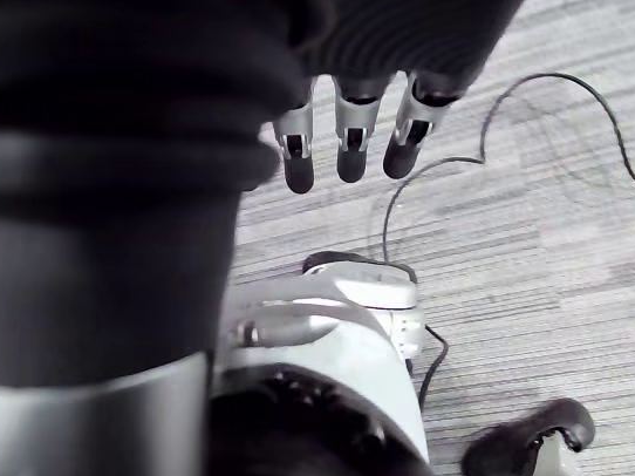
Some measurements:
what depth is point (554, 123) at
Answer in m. It's roughly 0.599 m from the lens.
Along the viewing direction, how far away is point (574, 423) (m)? Somewhere near 0.512 m.
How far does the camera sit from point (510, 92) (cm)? Roughly 61.9 cm.
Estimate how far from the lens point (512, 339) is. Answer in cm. Point (512, 339) sits about 57.4 cm away.
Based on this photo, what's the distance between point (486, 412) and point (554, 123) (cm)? Looks like 48.4 cm.
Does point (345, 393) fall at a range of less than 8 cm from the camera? no
